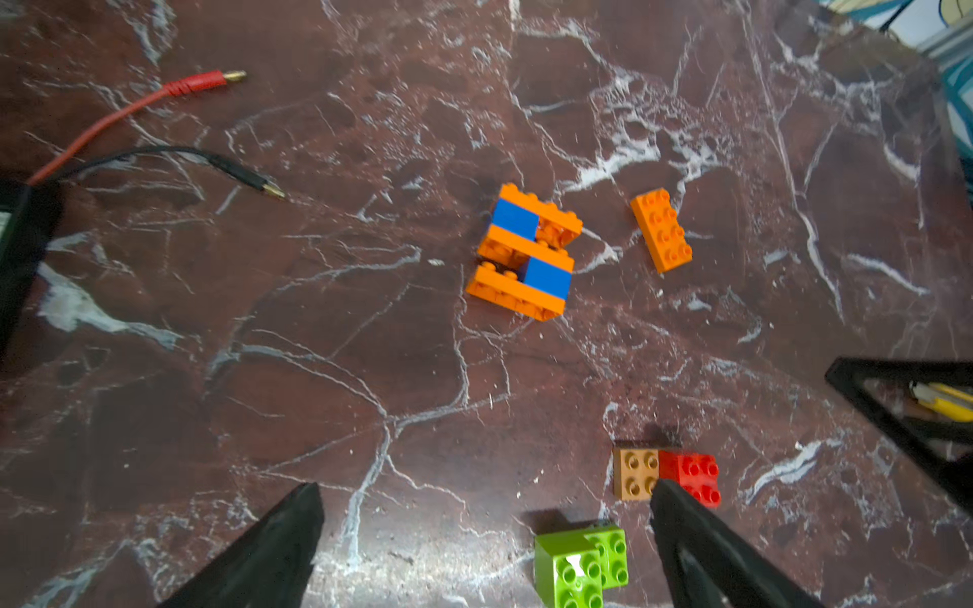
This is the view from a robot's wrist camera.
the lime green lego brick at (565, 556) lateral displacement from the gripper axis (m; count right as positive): 0.049
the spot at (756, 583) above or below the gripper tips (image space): below
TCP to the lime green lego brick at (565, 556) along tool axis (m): 0.057
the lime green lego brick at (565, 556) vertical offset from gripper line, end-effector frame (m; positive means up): -0.132
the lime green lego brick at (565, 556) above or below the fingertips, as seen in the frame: below
